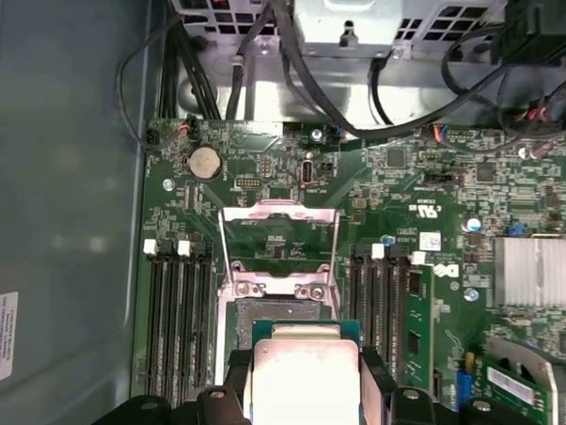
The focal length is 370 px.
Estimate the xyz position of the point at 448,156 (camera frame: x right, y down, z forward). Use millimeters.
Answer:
(108, -36, 241)

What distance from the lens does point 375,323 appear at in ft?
0.749

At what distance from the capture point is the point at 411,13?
22.5 cm

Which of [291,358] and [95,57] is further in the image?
[95,57]

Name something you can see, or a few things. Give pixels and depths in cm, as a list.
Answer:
- green circuit board (436, 191): 23.9 cm
- cpu cover (277, 212): 23.8 cm

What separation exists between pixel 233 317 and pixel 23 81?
16.3 centimetres

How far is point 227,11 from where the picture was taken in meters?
0.231

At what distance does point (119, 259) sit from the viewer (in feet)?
0.708

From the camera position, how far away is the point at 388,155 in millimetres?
241

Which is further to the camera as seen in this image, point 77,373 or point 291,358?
point 77,373

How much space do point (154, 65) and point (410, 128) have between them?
17.7cm

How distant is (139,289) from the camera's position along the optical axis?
234 mm

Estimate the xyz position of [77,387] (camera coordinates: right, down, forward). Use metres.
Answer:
(-0.098, 0.084, 0.177)

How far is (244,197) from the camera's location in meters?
0.240

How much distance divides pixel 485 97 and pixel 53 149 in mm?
248

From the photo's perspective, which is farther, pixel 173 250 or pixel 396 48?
pixel 396 48

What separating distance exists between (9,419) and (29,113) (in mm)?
109

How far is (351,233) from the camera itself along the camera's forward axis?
237 mm
